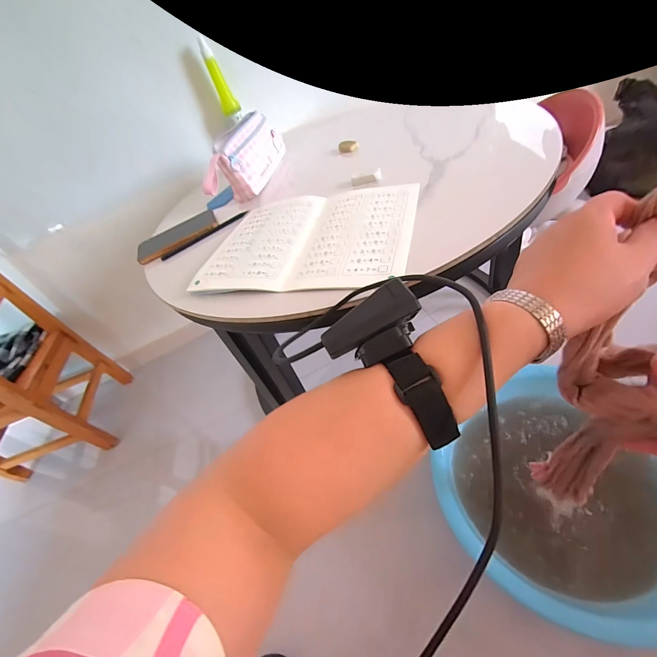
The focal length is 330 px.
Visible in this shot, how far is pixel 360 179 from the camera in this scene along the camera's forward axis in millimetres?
499

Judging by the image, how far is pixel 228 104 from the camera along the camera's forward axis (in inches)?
29.31

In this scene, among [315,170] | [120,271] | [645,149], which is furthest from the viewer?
[120,271]

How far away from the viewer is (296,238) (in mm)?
441

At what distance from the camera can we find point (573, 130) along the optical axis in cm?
85.3

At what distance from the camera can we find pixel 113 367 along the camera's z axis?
42.45 inches

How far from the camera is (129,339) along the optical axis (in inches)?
44.42

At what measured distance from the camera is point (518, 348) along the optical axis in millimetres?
198

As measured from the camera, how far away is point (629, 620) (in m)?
0.364

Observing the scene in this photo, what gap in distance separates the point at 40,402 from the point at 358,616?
864mm

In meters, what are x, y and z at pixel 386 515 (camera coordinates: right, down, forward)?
(0.114, 0.363, 0.633)

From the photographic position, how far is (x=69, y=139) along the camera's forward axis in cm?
94.6

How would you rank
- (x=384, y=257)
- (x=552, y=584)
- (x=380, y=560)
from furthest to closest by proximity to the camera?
(x=380, y=560) → (x=552, y=584) → (x=384, y=257)

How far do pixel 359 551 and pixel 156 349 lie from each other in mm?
953

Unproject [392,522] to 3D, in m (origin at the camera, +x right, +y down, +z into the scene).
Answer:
(0.122, 0.374, 0.627)

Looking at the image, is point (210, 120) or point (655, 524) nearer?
point (655, 524)

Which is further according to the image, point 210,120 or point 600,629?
point 210,120

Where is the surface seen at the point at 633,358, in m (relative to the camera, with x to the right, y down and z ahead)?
(0.291, 0.029, 0.310)

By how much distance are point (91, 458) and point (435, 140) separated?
1.460 meters

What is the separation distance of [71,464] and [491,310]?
146.6 centimetres

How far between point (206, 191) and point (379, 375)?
1.505 ft

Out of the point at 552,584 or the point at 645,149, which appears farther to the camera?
the point at 645,149

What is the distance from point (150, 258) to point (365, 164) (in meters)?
0.404
